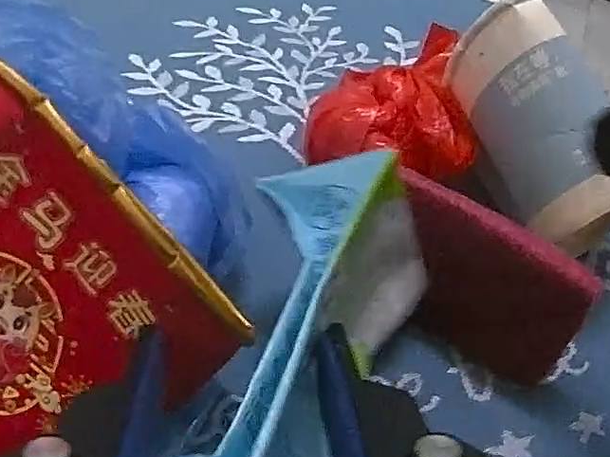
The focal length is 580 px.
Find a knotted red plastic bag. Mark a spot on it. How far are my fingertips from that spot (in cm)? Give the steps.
Where the fingertips would meet: at (238, 342), depth ≈ 13.1 cm
Knotted red plastic bag: at (390, 107), depth ≈ 18.7 cm
Forward = object depth - fingertip depth = 18.7 - 13.1 = 5.6 cm
Right of the fingertips ≈ 5.0 cm
Down from the fingertips ≈ -6.2 cm
Distance = √(forward² + right² + down²) = √(5.6² + 5.0² + (-6.2)²) = 9.7 cm
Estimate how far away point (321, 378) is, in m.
0.103
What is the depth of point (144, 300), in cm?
11.5
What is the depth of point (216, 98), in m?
0.256
